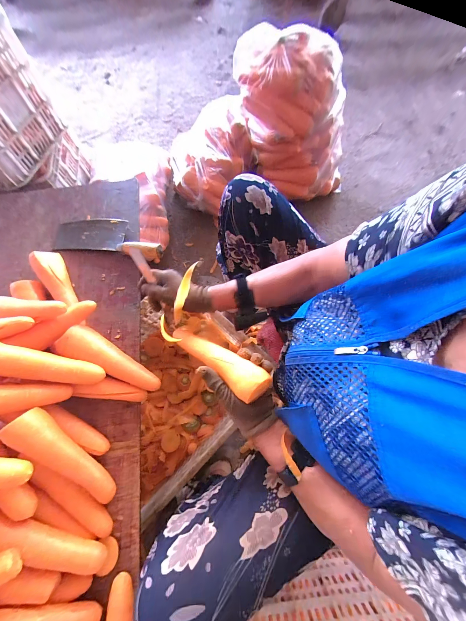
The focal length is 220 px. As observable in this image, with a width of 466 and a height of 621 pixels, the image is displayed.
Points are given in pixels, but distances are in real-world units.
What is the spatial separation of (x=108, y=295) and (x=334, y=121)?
840mm

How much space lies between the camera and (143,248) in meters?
0.477

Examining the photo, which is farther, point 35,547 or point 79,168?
point 79,168

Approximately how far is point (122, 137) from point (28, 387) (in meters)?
1.236

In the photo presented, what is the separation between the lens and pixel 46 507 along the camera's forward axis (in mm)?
317

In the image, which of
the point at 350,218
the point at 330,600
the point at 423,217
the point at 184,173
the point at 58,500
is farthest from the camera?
the point at 350,218

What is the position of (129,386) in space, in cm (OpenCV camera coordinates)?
(-19.1, 14.3, 39.6)

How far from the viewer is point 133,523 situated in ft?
1.139

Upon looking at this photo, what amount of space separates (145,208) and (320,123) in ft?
2.015

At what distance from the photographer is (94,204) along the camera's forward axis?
0.544 meters

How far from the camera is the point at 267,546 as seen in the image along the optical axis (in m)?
0.269

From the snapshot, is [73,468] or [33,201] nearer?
[73,468]

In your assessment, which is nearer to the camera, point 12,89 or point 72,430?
point 72,430

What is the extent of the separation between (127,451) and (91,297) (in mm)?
319

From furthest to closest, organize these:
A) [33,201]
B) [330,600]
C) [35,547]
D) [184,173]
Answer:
[184,173], [33,201], [330,600], [35,547]

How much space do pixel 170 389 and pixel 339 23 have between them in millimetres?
1853

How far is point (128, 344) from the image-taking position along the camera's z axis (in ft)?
1.467

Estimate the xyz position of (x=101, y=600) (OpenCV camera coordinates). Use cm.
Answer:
(-19.4, 43.1, 30.4)

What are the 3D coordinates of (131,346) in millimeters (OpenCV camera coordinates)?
(-207, 78, 445)

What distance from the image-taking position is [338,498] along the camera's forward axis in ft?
0.881

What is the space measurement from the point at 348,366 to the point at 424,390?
7.7 centimetres

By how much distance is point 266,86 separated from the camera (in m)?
0.630

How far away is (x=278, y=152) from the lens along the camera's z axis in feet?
2.466
